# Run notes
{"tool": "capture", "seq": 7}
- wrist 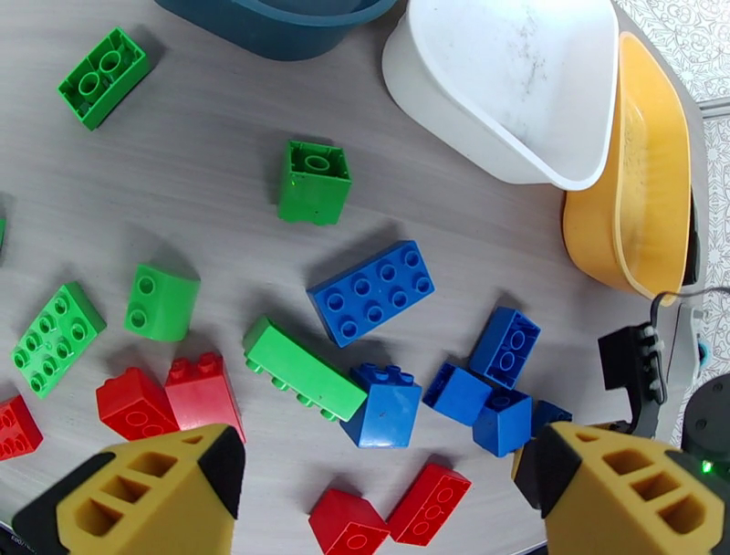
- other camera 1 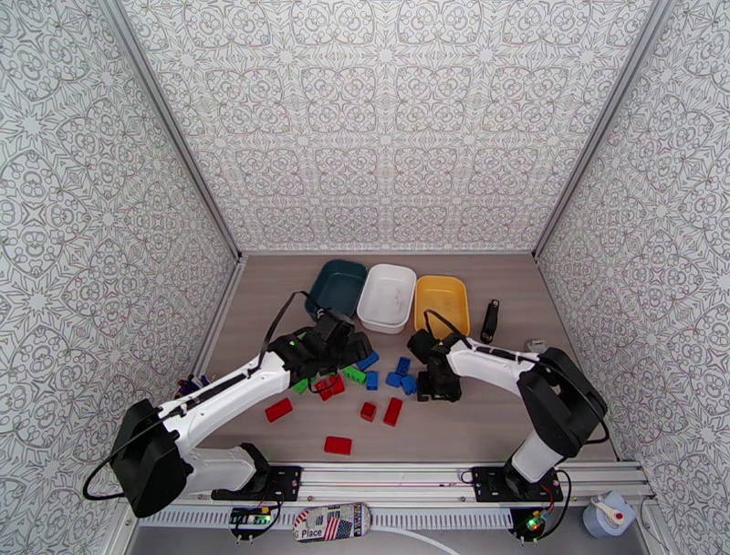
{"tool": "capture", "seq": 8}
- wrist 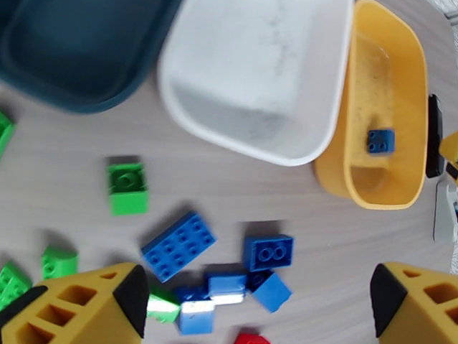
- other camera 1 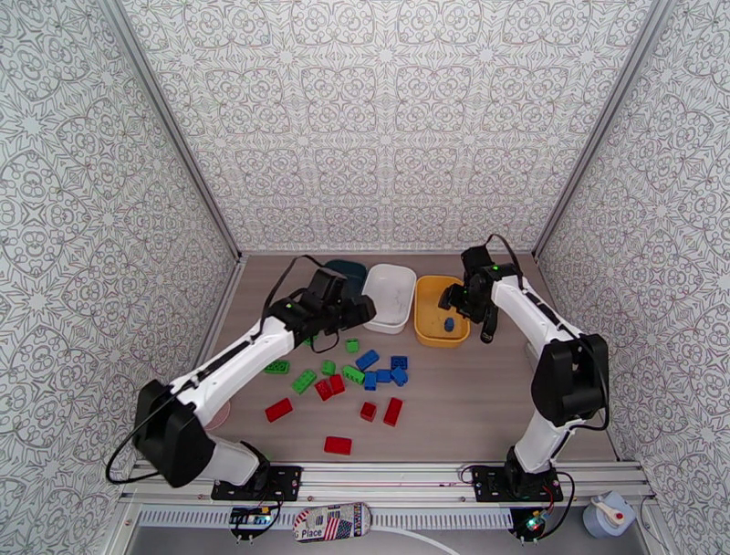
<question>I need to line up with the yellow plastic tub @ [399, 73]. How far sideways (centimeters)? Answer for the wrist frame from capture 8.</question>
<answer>22.4 centimeters right</answer>
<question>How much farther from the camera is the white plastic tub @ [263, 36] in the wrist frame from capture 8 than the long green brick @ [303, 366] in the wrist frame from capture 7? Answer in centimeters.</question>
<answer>13.4 centimeters</answer>
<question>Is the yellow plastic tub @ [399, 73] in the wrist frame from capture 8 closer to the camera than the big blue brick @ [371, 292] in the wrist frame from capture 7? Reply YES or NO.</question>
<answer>NO</answer>
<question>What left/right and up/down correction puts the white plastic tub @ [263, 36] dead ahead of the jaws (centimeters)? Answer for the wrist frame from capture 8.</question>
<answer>1.5 centimeters right, 4.2 centimeters up</answer>
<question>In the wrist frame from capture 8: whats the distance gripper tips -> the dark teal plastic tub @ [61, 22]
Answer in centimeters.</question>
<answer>Approx. 26.2 centimeters</answer>
